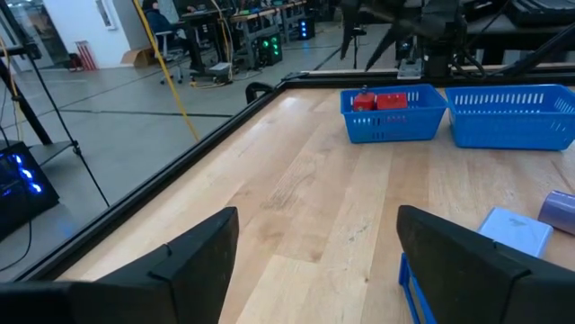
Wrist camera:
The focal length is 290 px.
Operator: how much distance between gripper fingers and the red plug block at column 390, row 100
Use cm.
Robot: Measured at the fingertips, my distance to the red plug block at column 390, row 100 is 40.5 cm.
